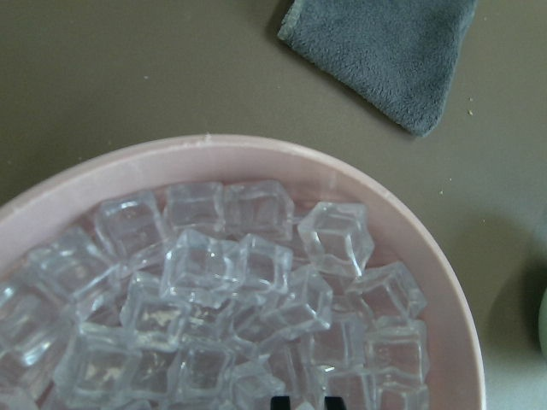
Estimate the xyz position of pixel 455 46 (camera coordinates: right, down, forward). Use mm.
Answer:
(124, -108, 271)

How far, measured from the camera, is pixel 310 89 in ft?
0.809

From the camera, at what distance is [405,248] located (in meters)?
0.170

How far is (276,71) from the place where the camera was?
0.238 metres

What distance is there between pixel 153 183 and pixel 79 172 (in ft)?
0.127

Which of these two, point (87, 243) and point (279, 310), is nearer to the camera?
point (87, 243)

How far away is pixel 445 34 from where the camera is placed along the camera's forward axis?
0.883 ft

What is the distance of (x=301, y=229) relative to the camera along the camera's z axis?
0.508 feet

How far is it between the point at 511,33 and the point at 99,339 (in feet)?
1.203

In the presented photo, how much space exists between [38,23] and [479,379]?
26.2 cm

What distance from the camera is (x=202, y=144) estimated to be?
116 millimetres

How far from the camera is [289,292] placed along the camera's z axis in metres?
0.149

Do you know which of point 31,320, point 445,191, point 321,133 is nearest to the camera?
point 31,320

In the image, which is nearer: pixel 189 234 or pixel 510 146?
pixel 189 234

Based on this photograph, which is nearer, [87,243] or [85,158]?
[87,243]

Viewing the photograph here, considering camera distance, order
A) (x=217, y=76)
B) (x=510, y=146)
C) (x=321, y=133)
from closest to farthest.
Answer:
(x=217, y=76) < (x=321, y=133) < (x=510, y=146)

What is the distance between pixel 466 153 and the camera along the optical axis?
29.7cm

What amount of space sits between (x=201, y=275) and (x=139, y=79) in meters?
0.121

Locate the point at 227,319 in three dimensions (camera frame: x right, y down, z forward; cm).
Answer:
(-1.7, 4.3, 14.8)

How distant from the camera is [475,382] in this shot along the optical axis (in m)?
0.173

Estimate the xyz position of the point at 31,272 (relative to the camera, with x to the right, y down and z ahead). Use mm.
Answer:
(-74, 21, 121)

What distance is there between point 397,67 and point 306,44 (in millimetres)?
67

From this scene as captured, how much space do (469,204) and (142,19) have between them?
0.252m
